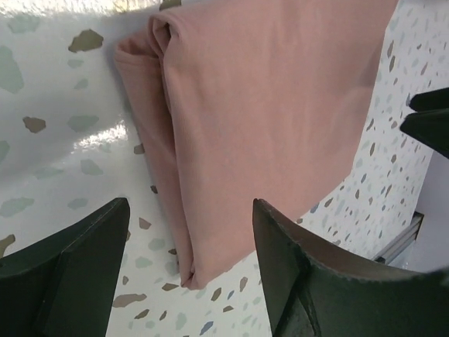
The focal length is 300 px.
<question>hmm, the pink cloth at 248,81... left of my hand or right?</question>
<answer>right</answer>
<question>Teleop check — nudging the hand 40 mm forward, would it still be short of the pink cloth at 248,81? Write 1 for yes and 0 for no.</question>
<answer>1</answer>
